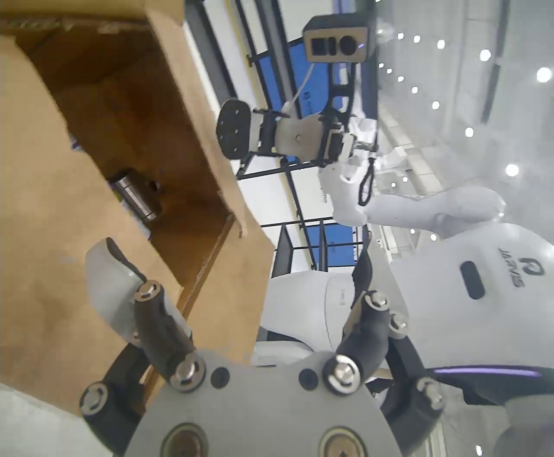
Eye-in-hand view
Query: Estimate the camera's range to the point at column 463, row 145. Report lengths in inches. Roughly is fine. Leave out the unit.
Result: 165
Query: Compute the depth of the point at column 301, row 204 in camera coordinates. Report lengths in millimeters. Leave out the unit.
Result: 3728
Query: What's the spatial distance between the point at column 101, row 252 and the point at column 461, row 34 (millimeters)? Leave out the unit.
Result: 6214
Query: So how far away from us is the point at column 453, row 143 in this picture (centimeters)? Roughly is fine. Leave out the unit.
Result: 437
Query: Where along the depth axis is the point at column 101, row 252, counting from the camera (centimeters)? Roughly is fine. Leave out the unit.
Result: 8
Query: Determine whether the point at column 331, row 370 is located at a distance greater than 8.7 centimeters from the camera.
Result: no
